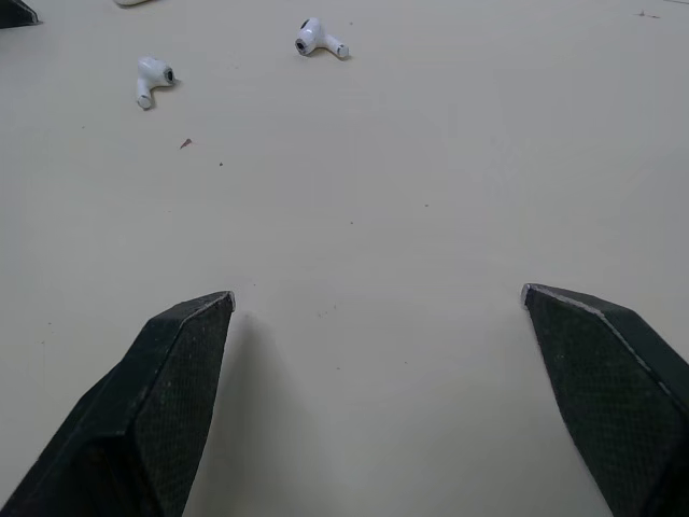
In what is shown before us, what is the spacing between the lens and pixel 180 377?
70 millimetres

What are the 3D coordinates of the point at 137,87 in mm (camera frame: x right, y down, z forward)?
(-98, -81, 195)

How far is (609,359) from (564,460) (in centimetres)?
2.8

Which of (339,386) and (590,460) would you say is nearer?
(590,460)

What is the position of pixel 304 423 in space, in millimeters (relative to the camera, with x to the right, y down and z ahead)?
(-9, 36, 93)

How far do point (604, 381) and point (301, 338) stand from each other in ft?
0.215

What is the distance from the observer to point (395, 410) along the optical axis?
0.093 metres

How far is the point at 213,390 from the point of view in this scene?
0.273ft

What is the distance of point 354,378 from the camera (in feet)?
0.323

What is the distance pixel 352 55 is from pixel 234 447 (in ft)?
0.602

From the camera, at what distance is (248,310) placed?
112 mm

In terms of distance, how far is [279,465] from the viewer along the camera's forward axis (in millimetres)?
88

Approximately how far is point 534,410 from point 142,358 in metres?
0.078

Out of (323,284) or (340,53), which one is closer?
(323,284)

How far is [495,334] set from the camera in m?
0.101

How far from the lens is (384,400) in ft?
0.311

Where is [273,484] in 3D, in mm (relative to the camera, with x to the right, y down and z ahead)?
(-15, 46, 86)

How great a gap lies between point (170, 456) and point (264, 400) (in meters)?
0.034

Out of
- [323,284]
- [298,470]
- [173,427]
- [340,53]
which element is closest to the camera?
[173,427]

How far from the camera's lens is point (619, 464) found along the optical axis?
0.066m

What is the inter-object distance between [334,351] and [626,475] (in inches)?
2.42

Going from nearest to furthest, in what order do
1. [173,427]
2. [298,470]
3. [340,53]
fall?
[173,427] → [298,470] → [340,53]

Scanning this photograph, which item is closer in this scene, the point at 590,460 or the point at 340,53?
the point at 590,460
